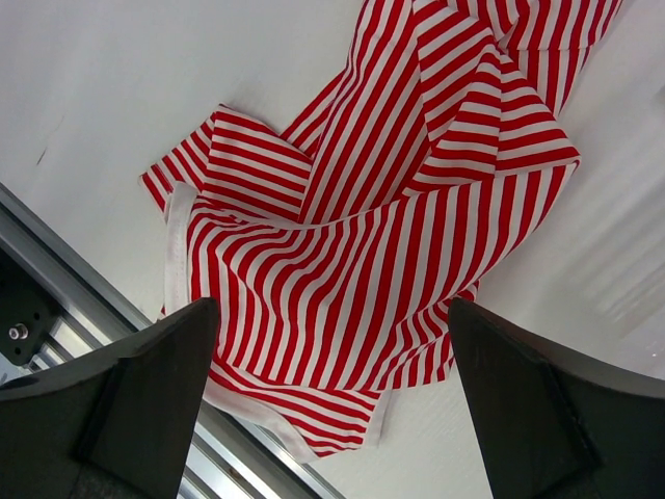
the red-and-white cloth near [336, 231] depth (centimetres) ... 22
